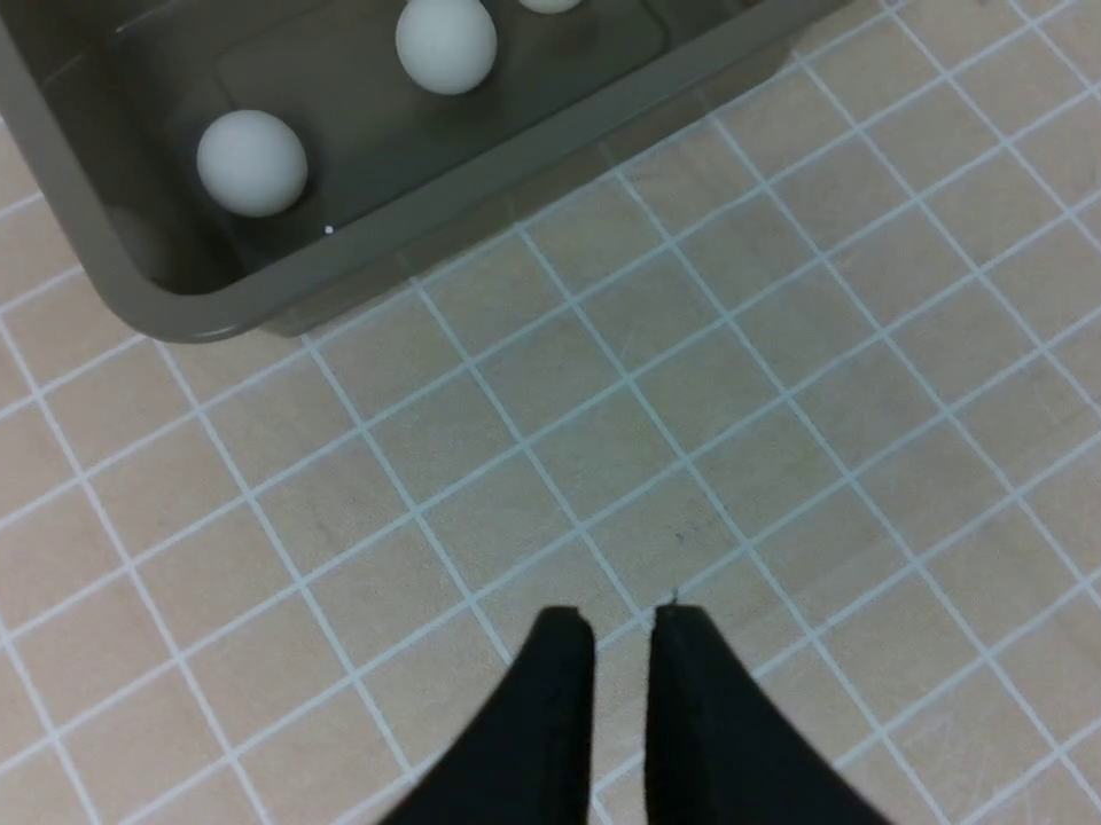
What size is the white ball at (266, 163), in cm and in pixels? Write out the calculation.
Physical size ≈ 4.0 cm
Edge pixels: (197, 163), (306, 163)
Size in the image = 306 − 197 = 109 px
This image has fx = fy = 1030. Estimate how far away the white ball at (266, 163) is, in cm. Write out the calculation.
Distance from the camera = focal length × physical size ÷ size in the image = 1030 × 4.0 ÷ 109 = 37.8 cm
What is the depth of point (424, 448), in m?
0.393
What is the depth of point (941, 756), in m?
0.363
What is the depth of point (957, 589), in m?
0.381
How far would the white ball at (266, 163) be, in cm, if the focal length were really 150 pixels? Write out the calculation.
Distance from the camera = focal length × physical size ÷ size in the image = 150 × 4.0 ÷ 109 = 5.5 cm
